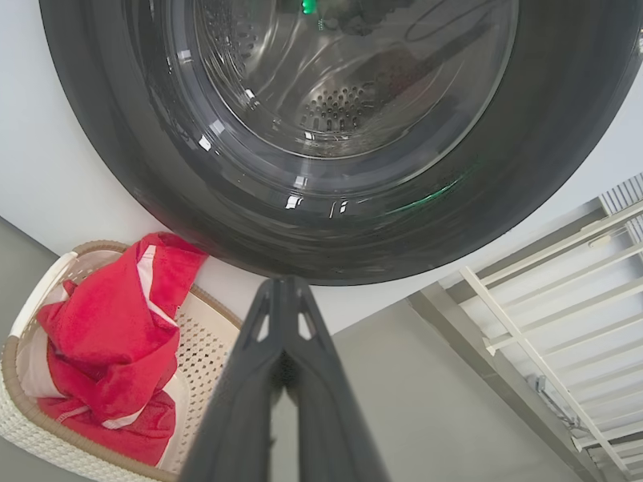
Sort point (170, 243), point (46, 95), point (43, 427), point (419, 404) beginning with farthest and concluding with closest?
1. point (419, 404)
2. point (170, 243)
3. point (46, 95)
4. point (43, 427)

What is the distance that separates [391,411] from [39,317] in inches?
34.86

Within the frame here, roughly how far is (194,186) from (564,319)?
1.762 meters

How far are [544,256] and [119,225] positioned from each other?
1530 mm

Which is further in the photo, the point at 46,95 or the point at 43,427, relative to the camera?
the point at 46,95

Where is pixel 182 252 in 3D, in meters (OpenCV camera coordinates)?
(-0.166, 0.015, 0.453)

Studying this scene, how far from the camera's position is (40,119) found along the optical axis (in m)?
0.372

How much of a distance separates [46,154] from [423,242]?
422mm

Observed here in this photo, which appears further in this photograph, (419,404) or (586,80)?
(419,404)

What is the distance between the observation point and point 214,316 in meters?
0.529

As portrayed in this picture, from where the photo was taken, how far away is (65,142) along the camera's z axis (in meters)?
0.389

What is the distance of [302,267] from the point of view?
1.423ft

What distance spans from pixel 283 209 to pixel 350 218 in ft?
0.233

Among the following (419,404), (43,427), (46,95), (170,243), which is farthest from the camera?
(419,404)

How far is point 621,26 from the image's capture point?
11.20 inches

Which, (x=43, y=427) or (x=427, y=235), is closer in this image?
(x=43, y=427)

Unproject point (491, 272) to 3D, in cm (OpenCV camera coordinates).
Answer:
(65.6, 12.2, 157.6)

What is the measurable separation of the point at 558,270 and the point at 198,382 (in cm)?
150.5

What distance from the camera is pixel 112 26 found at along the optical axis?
0.298m

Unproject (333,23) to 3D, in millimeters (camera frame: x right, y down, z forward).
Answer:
(12, -205, 358)

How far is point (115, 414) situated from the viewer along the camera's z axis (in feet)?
1.162

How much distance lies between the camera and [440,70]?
35.8cm

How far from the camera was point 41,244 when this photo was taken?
48.0cm
